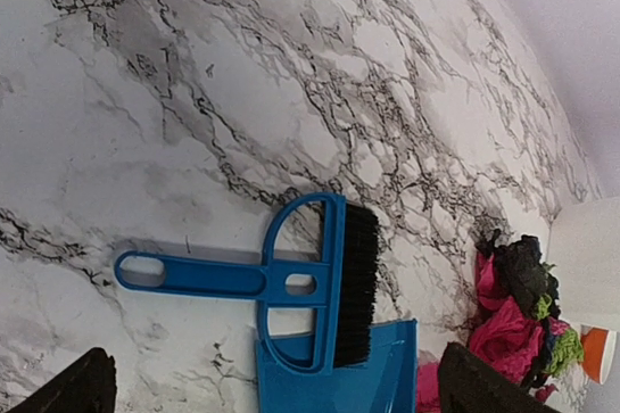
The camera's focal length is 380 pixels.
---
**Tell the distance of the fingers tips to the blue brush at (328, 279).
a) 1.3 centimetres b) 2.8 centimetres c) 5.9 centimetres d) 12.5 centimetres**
d) 12.5 centimetres

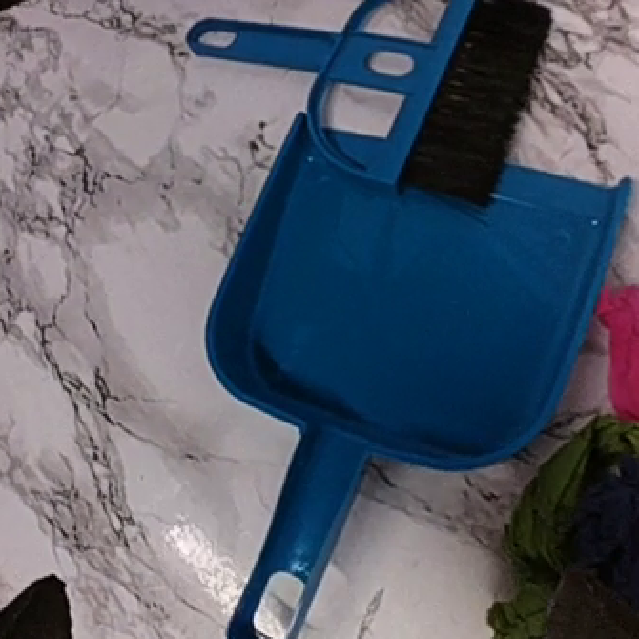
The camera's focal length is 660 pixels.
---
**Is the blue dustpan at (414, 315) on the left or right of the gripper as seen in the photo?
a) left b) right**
b) right

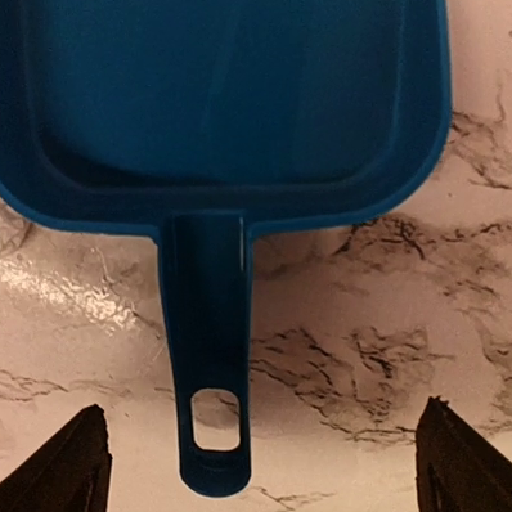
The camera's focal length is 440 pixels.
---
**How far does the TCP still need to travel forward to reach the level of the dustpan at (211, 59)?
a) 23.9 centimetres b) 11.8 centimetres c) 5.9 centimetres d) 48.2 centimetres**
c) 5.9 centimetres

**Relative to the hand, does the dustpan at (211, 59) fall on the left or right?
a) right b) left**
b) left

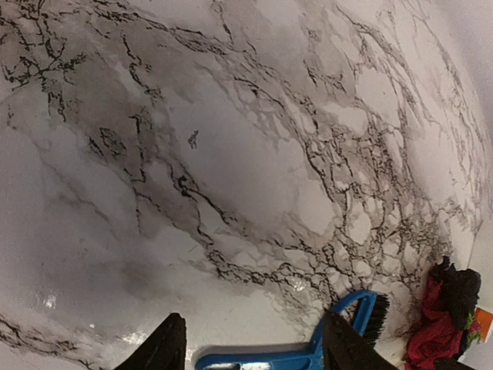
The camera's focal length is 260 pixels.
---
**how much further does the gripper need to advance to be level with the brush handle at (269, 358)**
1.6 centimetres

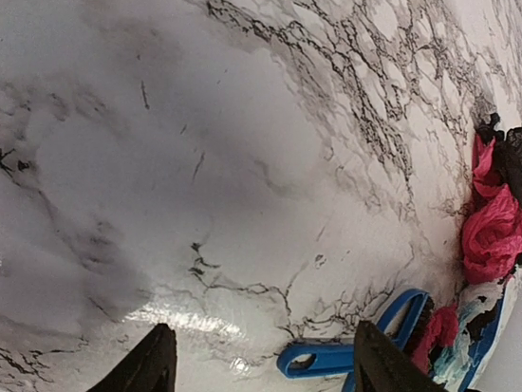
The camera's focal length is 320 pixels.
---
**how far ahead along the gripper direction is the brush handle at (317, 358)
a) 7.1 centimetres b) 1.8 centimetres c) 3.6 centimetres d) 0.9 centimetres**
c) 3.6 centimetres

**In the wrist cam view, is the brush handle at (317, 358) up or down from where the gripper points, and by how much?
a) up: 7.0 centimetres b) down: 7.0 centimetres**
b) down: 7.0 centimetres

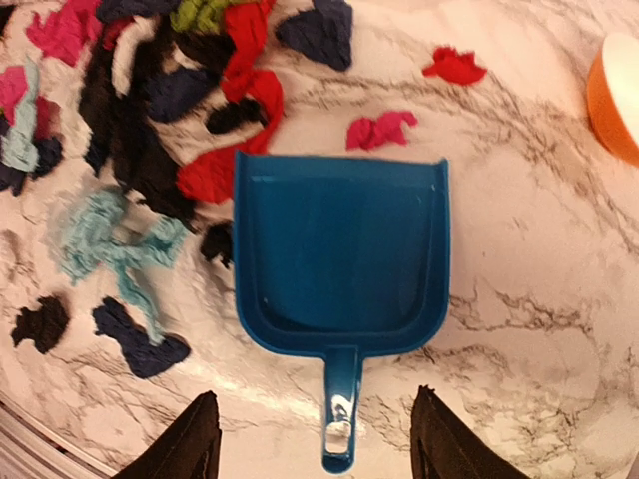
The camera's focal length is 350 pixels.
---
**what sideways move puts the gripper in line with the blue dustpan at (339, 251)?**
right: 1.6 centimetres

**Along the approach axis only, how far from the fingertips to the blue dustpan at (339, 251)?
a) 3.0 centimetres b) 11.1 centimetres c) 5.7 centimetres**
b) 11.1 centimetres

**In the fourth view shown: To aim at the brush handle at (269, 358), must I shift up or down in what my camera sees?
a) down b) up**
a) down

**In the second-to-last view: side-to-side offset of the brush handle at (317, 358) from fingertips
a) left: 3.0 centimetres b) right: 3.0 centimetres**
b) right: 3.0 centimetres

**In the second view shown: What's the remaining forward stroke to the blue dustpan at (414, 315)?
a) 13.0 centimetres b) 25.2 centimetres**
a) 13.0 centimetres

